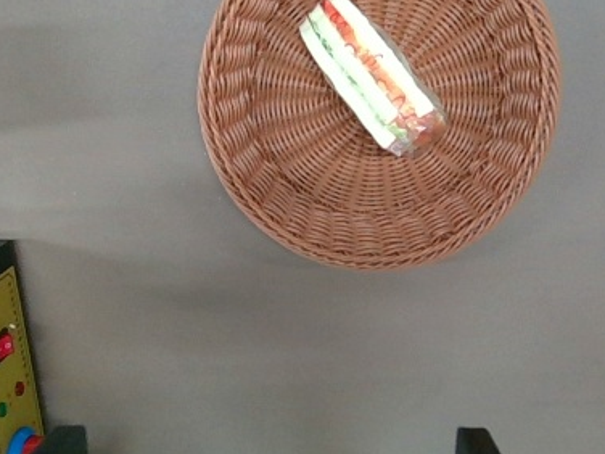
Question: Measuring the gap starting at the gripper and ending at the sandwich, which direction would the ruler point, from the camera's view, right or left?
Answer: right

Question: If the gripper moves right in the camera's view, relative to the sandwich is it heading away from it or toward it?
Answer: toward it

